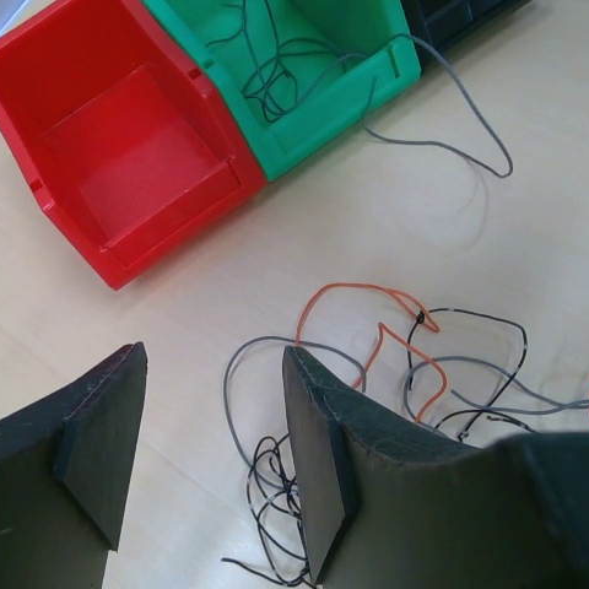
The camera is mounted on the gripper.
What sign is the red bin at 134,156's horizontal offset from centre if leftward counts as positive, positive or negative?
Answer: Positive.
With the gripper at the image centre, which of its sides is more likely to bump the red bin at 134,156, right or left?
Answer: Left.
